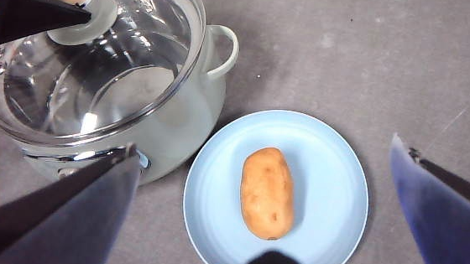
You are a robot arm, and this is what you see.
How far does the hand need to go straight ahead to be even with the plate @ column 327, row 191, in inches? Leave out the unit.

9.3

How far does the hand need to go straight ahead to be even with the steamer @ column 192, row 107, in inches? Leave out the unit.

9.8

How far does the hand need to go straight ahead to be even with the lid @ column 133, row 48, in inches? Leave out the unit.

15.0

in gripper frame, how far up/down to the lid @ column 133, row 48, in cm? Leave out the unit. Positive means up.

-7.3

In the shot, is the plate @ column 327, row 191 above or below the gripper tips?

below

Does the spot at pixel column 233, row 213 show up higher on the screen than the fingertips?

no

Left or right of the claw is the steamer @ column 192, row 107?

left

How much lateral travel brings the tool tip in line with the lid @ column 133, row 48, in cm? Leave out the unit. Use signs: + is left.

+18.0

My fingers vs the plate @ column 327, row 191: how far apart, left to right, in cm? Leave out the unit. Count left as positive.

-6.9

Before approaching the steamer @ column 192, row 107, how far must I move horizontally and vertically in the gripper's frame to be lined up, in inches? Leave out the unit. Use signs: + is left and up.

+3.1, -3.9

